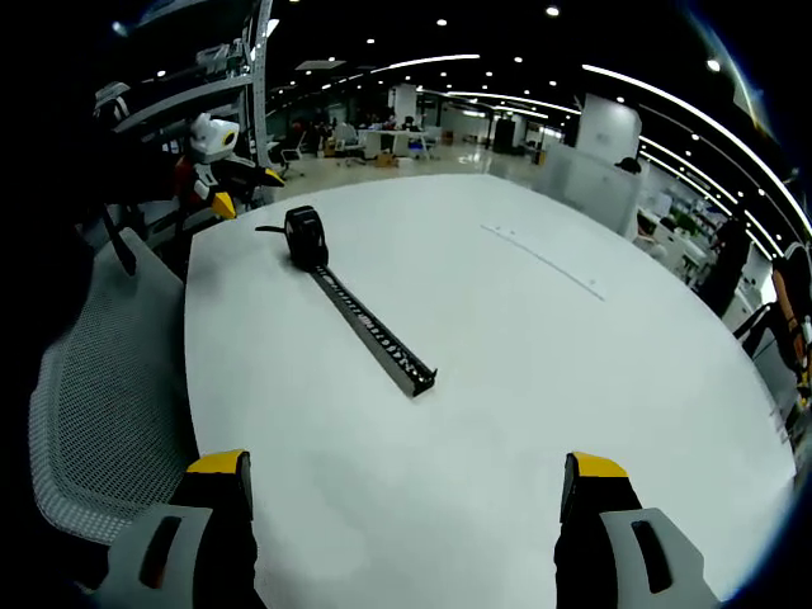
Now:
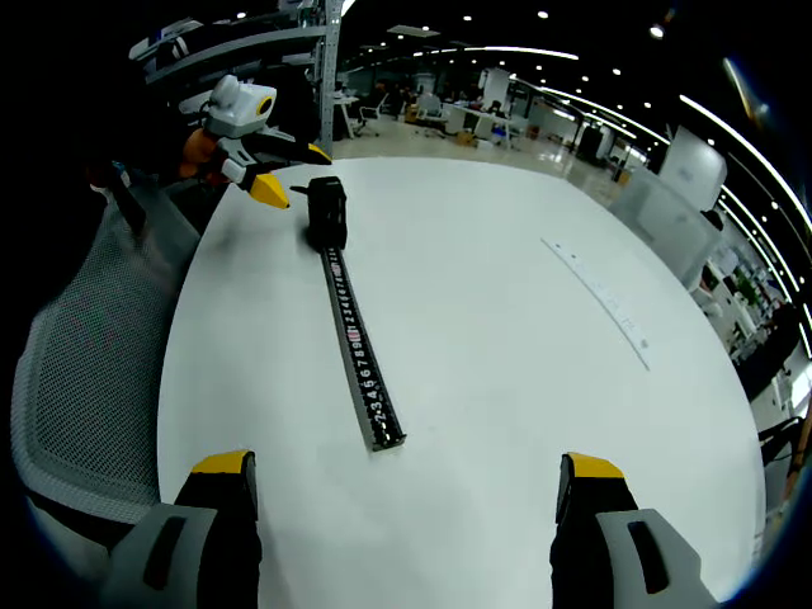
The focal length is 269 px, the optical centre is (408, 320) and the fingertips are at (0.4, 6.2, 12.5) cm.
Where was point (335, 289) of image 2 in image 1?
[333, 294]
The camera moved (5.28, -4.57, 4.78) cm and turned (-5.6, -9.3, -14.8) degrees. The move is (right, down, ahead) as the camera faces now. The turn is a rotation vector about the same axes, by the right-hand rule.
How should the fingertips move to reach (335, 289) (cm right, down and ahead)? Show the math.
Same point in image 1: (333, 294)
Lens distortion: small
Corrected for the turn = (333, 294) rotated by (5.6, 9.3, 14.8) degrees = (389, 256)
Parallax in x = 389 - 335 = 54 px
Pixels from centre = 389 - 408 = -19 px
Depth = (focal length * move right - pixels from centre * move ahead) / parallax = (269 * 5.28 - (-19) * 4.78) / 54 = (1420.32 - (-90.82)) / 54 = 1511.14 / 54 = 28.0 cm
Right of the camera: about -7.8 cm
Down from the camera: about -3.3 cm
From the fingertips = (right, down, depth) - fingertips = (-7.8, -3.3, 28.0) - (0.4, 6.2, 12.5) = (-8.2, -9.5, 15.5) cm
Between the fingers? no
